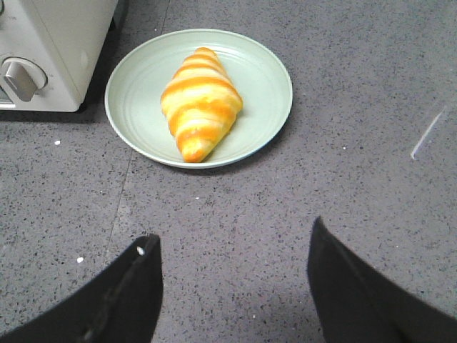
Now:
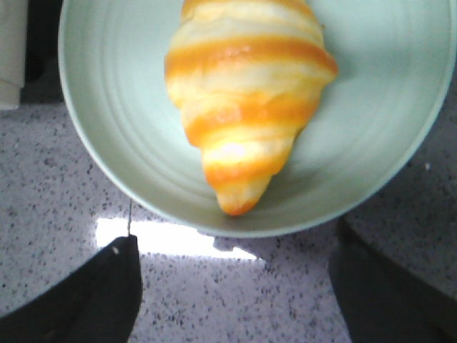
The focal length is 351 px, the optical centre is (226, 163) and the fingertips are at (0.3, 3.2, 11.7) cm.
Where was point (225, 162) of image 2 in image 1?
[189, 128]
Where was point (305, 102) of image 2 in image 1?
[228, 108]
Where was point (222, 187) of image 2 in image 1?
[186, 142]
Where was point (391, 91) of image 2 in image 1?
[269, 123]
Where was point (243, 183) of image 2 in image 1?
[197, 138]
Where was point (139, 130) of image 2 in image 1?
[140, 134]
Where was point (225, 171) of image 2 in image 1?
[188, 133]
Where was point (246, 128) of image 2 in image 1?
[200, 112]
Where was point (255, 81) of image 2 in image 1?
[205, 91]
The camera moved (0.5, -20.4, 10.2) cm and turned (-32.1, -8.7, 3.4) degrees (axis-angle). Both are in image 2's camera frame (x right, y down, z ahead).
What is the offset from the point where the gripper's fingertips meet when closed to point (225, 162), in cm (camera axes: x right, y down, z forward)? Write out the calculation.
Same point in image 1: (189, 128)
Lens distortion: small
Corrected for the turn = (189, 128) rotated by (32.1, 8.7, -3.4) degrees = (232, -107)
Shift in y = -107 - 162 = -269 px
Pixels from centre = -107 - 163 = -270 px
Depth = (focal length * move down - pixels from centre * move ahead) / shift = (351 * (-20.4) - (-270) * 10.2) / (-269) = (-7160.4 - (-2754)) / (-269) = -4406.4 / (-269) = 16.4 cm
Right of the camera = (x - centre x) * depth / focal length = (225 - 226) * 16.4 / 351 = 0.0 cm
Down from the camera = (y - centre y) * depth / focal length = (162 - 163) * 16.4 / 351 = 0.0 cm
Offset = (right, down, depth) - fingertips = (0.0, 0.0, 16.4) - (0.3, 3.2, 11.7) = (-0.3, -3.2, 4.7) cm
Between the fingers? no
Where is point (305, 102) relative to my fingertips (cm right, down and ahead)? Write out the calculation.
Same point in image 1: (228, 108)
Lens distortion: small
Corrected for the turn = (228, 108) rotated by (32.1, 8.7, -3.4) degrees = (281, -147)
Shift in y = -147 - 102 = -249 px
Pixels from centre = -147 - 163 = -310 px
Depth = (focal length * move down - pixels from centre * move ahead) / shift = (351 * (-20.4) - (-310) * 10.2) / (-249) = (-7160.4 - (-3162)) / (-249) = -3998.4 / (-249) = 16.1 cm
Right of the camera = (x - centre x) * depth / focal length = (305 - 226) * 16.1 / 351 = 3.6 cm
Down from the camera = (y - centre y) * depth / focal length = (102 - 163) * 16.1 / 351 = -2.8 cm
Offset = (right, down, depth) - fingertips = (3.6, -2.8, 16.1) - (0.3, 3.2, 11.7) = (3.3, -6.0, 4.4) cm
Between the fingers? no
